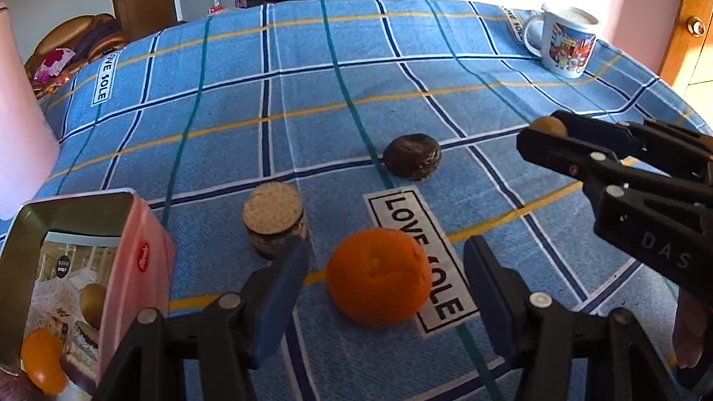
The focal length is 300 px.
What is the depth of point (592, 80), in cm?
37.8
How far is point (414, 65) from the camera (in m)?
0.345
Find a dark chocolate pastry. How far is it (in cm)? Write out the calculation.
Location: (413, 157)
Endpoints: (385, 148), (439, 163)
Size in pixels = √((439 - 385)² + (163 - 148)²) = 56 px
Physical size ≈ 3.7 cm
Distance from the camera = focal length · physical size / size in pixels = 300 · 3.7 / 56 = 19.8 cm
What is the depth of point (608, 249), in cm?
16.0
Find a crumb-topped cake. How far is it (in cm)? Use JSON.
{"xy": [275, 222], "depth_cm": 14.0}
